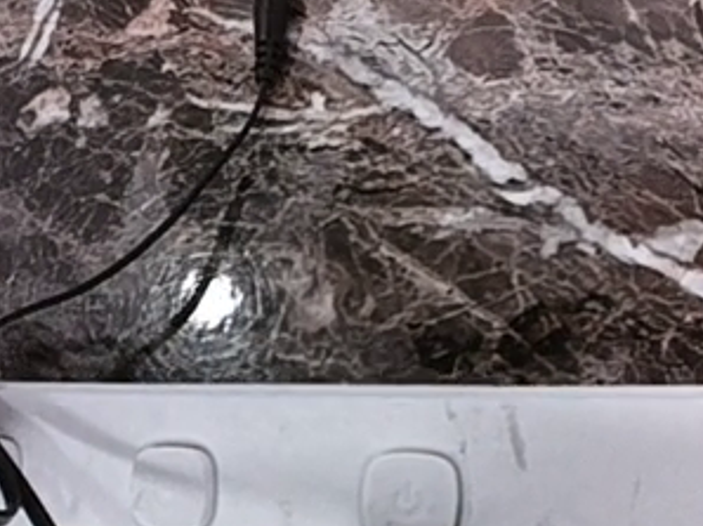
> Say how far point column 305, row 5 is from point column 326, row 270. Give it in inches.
2.6in
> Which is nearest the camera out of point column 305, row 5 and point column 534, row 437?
point column 534, row 437
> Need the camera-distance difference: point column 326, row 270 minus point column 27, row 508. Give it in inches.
1.4in
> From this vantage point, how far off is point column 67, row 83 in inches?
7.8in
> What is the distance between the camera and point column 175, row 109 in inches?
7.4in
